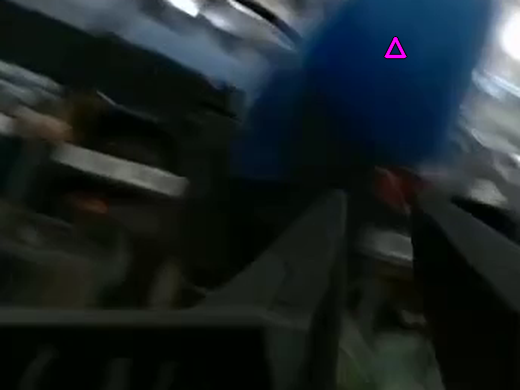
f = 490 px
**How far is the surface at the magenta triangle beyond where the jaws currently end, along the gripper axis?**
0.055 meters

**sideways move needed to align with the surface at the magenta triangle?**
right 0.010 meters

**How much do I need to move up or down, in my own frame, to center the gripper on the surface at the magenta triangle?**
up 0.025 meters

